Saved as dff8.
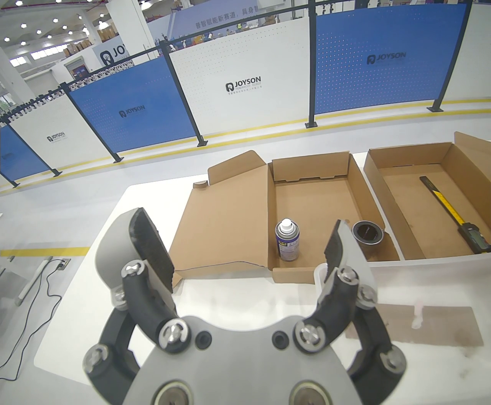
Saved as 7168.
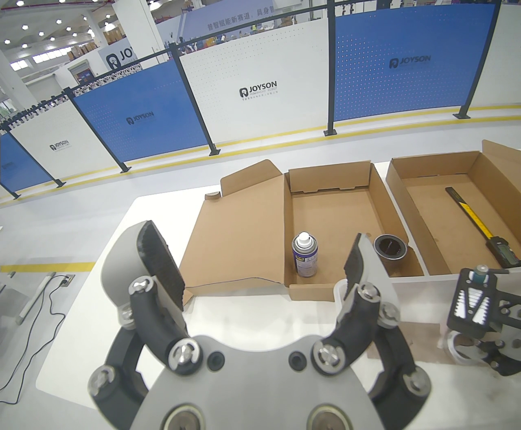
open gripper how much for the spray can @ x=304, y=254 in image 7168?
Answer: 4 centimeters
